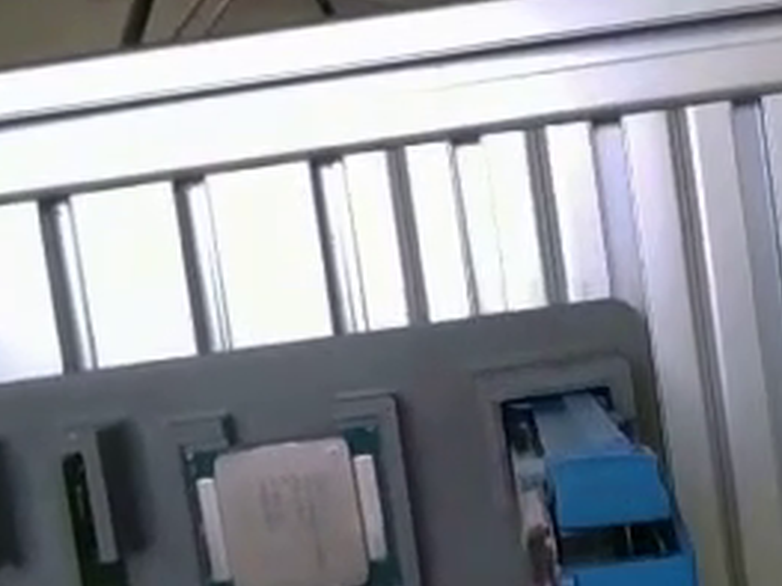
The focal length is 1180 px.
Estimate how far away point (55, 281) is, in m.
0.338
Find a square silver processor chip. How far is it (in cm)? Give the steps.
Location: (292, 527)
Opposite edges: (213, 529), (361, 513)
Size in pixels = sqrt((361 - 213)^2 + (529 - 513)^2) = 149 px
Actual size ≈ 4.1 cm
Distance from the camera = focal length * actual size / size in pixels = 1180 * 4.1 / 149 = 32.5 cm
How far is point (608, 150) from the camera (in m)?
0.336
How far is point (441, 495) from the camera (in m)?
0.331
